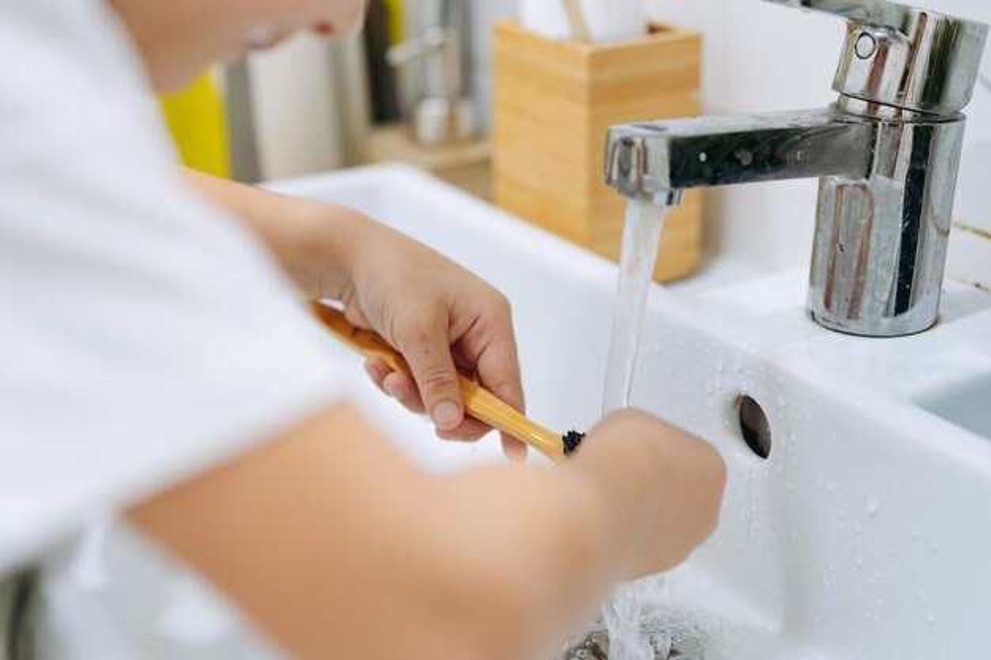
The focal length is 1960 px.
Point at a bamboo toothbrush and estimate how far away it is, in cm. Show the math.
Location: (469, 390)
Endpoints: (311, 304), (570, 453)
Apparent size = sqrt((570 - 311)^2 + (453 - 304)^2) = 299 px
Actual size ≈ 12.5 cm
Distance = focal length * actual size / apparent size = 1960 * 12.5 / 299 = 81.9 cm
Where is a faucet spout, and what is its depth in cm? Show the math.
Location: (738, 149)
Endpoints: (608, 159), (871, 140)
Apparent size = sqrt((871 - 608)^2 + (159 - 140)^2) = 264 px
Actual size ≈ 10.1 cm
Distance = focal length * actual size / apparent size = 1960 * 10.1 / 264 = 75.0 cm
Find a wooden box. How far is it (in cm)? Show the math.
Location: (578, 125)
Endpoints: (562, 43), (660, 280)
Apparent size = sqrt((660 - 562)^2 + (280 - 43)^2) = 256 px
Actual size ≈ 12.7 cm
Distance = focal length * actual size / apparent size = 1960 * 12.7 / 256 = 97.2 cm
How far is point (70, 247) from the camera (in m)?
0.538
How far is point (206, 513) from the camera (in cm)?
54.7
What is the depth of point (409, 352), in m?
0.830
